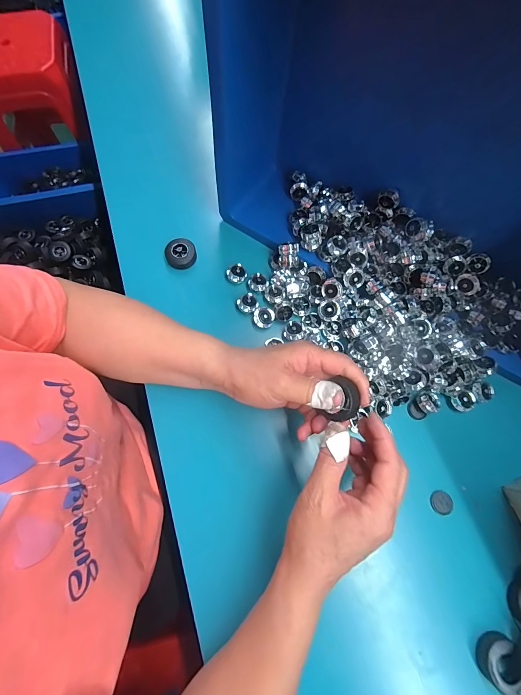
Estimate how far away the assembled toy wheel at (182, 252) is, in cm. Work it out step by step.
Opposite edges: (164, 254), (197, 254)
Real size ≈ 4.2 cm
Size in pixels = 197 − 164 = 33 px
Focal length ≈ 310 px
Depth = focal length × real size ÷ size in pixels = 310 × 4.2 ÷ 33 = 39.5 cm
